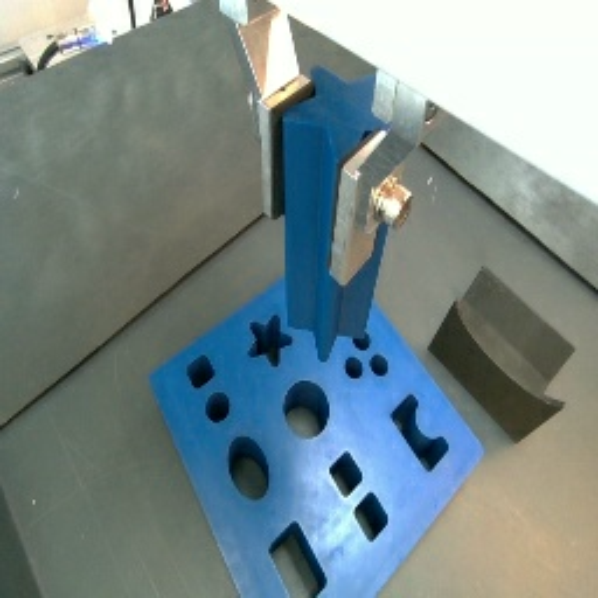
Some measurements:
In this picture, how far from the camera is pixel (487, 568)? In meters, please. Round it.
~0.34 meters
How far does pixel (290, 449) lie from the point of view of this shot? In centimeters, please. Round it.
~33 centimeters
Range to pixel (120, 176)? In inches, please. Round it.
~16 inches
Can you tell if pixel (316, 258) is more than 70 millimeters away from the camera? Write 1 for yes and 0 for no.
1
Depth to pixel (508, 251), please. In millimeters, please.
~517 millimeters
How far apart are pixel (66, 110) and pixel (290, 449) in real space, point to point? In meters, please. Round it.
~0.34 meters
